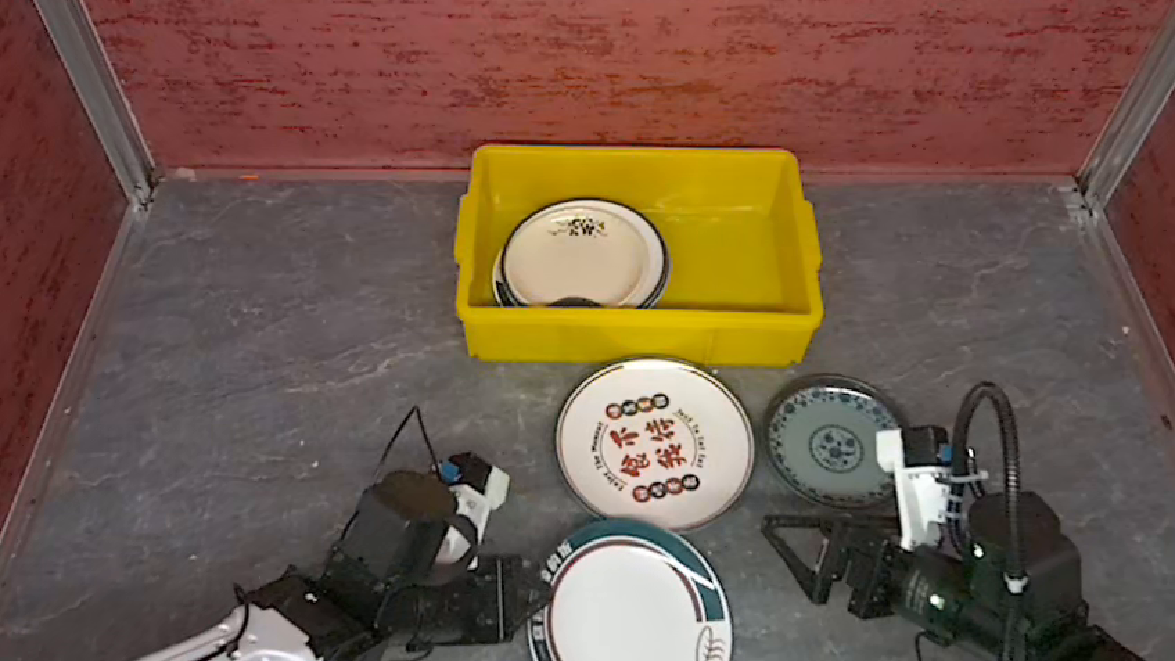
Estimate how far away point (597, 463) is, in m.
0.98
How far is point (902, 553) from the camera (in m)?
0.75
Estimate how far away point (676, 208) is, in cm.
120.7
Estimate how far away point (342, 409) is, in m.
1.03
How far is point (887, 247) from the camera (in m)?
1.19
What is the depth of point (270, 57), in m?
1.15
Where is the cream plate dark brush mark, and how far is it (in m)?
(561, 251), 1.112 m
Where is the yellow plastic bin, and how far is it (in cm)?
(744, 250), 115.0 cm
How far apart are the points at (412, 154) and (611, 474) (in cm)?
50.9
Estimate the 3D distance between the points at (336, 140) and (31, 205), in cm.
34.9
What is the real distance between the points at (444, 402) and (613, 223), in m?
0.28
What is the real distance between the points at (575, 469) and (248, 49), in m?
0.60
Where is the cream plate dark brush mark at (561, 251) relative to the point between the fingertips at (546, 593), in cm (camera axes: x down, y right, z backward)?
-29.8, 0.9, -25.5
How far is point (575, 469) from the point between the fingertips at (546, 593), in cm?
14.7
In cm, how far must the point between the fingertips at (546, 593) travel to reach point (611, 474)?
15.8
